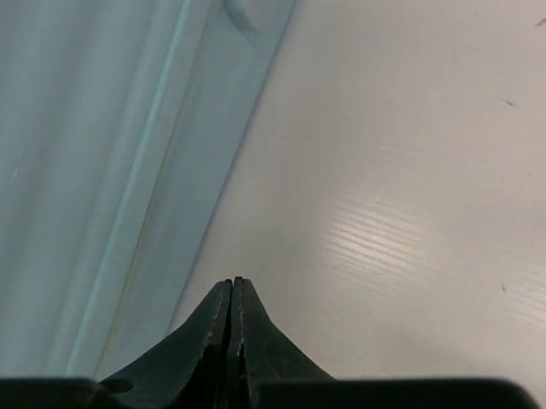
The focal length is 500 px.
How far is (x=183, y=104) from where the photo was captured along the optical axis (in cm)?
26.1

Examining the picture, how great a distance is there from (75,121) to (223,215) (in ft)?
0.513

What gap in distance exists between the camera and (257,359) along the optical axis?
0.086 metres

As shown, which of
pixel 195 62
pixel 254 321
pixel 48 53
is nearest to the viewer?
pixel 254 321

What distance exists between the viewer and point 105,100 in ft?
0.691

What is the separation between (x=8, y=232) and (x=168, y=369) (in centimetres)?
13.3

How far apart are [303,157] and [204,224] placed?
0.080 meters

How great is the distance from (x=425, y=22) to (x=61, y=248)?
9.92 inches

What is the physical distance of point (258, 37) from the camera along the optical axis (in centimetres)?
31.6

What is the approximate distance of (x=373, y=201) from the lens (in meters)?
0.309

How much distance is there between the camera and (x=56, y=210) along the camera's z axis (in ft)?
0.667

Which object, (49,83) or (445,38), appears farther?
(445,38)

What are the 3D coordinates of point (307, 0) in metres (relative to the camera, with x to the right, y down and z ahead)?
(0.023, -0.140, 0.349)

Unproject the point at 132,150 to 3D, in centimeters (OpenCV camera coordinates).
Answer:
(-6.7, -2.5, 23.5)

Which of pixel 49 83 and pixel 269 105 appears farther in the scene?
pixel 269 105

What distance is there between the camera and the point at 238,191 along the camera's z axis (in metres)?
0.341

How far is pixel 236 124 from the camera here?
13.16 inches

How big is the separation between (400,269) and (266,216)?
92mm

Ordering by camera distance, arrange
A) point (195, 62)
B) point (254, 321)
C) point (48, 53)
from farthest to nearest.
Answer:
point (195, 62) > point (48, 53) > point (254, 321)

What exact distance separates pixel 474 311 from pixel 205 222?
17.4 cm

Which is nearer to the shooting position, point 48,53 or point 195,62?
point 48,53

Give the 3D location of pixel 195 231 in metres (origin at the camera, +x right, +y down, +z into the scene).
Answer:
(-0.051, 0.018, 0.326)

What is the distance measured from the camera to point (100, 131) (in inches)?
8.42
